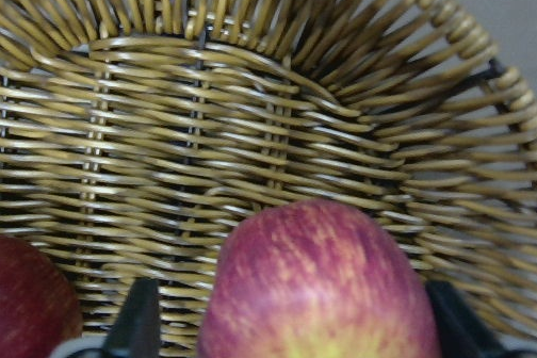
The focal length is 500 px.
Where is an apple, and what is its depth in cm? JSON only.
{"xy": [319, 308], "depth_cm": 11.2}
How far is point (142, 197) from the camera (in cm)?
18.5
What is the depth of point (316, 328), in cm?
11.1
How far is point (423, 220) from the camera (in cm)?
17.8
